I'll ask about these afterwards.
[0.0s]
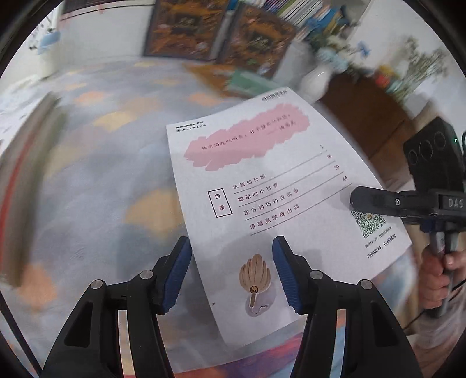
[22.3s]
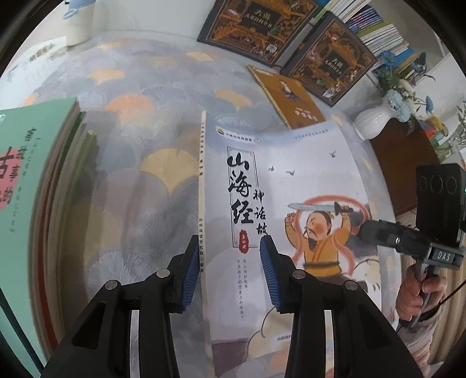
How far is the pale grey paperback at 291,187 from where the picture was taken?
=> 16.7 centimeters
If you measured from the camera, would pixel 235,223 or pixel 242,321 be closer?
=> Pixel 242,321
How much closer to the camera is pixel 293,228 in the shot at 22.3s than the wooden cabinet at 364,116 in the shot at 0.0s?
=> 30.1 centimeters
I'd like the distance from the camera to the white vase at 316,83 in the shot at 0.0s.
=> 46.6 centimeters
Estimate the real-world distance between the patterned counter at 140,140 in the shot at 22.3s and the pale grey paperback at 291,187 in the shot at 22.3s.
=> 15.3 centimeters
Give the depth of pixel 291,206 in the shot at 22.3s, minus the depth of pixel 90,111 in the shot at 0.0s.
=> -2.4 centimeters
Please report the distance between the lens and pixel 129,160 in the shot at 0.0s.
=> 16.4 centimeters
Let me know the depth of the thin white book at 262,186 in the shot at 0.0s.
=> 15.7 centimeters
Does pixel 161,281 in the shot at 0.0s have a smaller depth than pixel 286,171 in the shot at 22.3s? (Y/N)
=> Y
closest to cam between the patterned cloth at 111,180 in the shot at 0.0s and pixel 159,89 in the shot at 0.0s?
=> The patterned cloth at 111,180 in the shot at 0.0s
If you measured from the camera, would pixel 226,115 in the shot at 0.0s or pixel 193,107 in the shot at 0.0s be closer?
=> Pixel 226,115 in the shot at 0.0s
